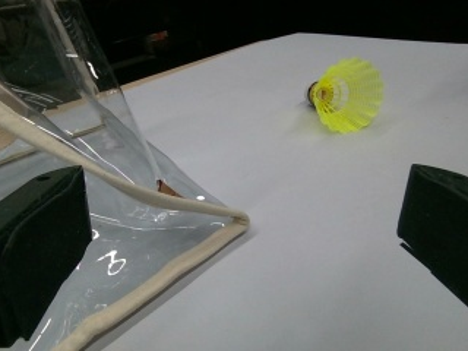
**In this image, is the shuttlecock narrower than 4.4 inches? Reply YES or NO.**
YES

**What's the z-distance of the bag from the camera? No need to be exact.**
The depth is 11 inches.

